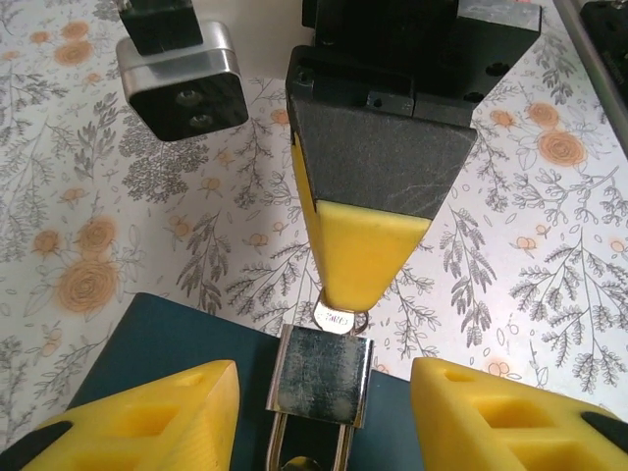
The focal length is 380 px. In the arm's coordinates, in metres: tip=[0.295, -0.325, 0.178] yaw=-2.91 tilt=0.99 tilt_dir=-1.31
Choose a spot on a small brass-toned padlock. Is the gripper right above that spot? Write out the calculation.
Small brass-toned padlock: at (321, 378)
Where the gripper would land: (328, 392)
Gap right in the image ≈ -0.002 m
Gap up in the image ≈ 0.004 m
Image right, in the arm's axes = (cos(yaw), sin(yaw)) = (cos(-2.91), sin(-2.91)) = (-0.973, -0.230)
Image up, in the arm's axes = (-sin(yaw), cos(yaw)) = (0.230, -0.973)
Move = gap right × image right + gap up × image up = -0.002 × (-0.973, -0.230) + 0.004 × (0.230, -0.973) = (0.003, -0.003) m
Goal = tip + move = (0.295, -0.325) + (0.003, -0.003) = (0.298, -0.328) m
Distance to move = √(0.003² + (-0.003)²) = 0.004 m
Lined up (within 0.02 m)? 0.004 < 0.02, so yes
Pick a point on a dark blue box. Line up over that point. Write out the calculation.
Dark blue box: at (147, 343)
Where the gripper would land: (328, 392)
Gap right in the image ≈ -0.065 m
Gap up in the image ≈ 0.019 m
Image right, in the arm's axes = (cos(yaw), sin(yaw)) = (cos(-2.91), sin(-2.91)) = (-0.973, -0.230)
Image up, in the arm's axes = (-sin(yaw), cos(yaw)) = (0.230, -0.973)
Move = gap right × image right + gap up × image up = -0.065 × (-0.973, -0.230) + 0.019 × (0.230, -0.973) = (0.068, -0.004) m
Goal = tip + move = (0.295, -0.325) + (0.068, -0.004) = (0.363, -0.329) m
Distance to move = √(0.068² + (-0.004)²) = 0.068 m
Already lined up (within 0.02 m)? 0.068 ≥ 0.02, so no
